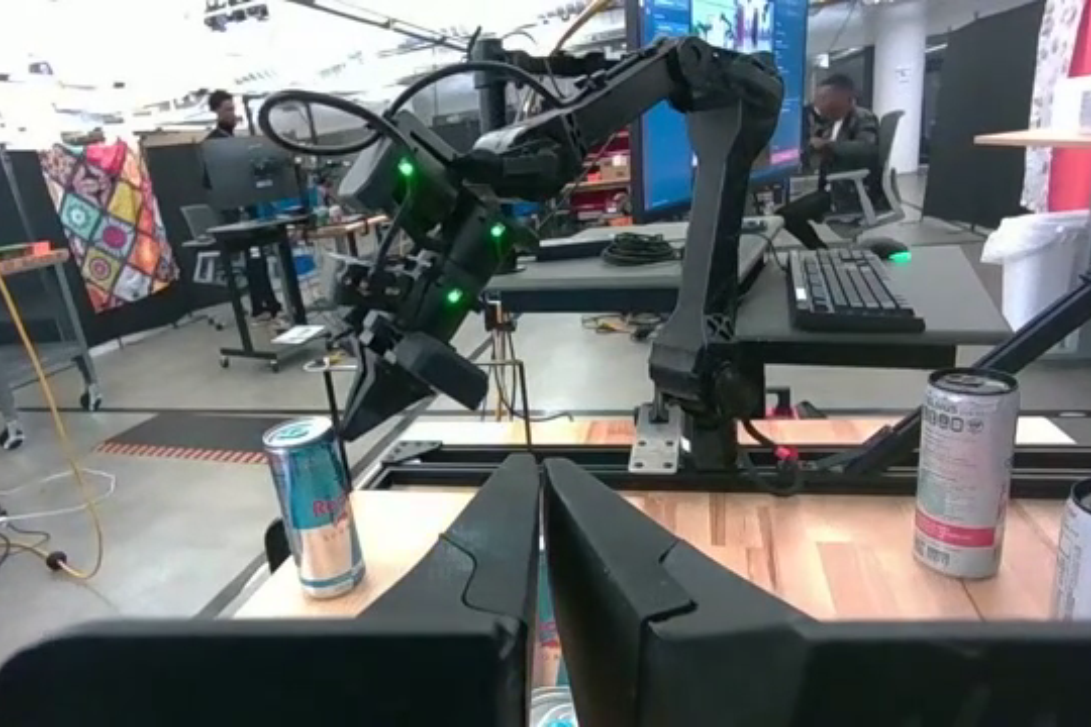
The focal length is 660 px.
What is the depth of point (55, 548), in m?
2.47
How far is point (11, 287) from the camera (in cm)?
390.5
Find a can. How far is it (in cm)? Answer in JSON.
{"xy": [970, 400], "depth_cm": 45.7}
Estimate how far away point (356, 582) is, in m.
0.53
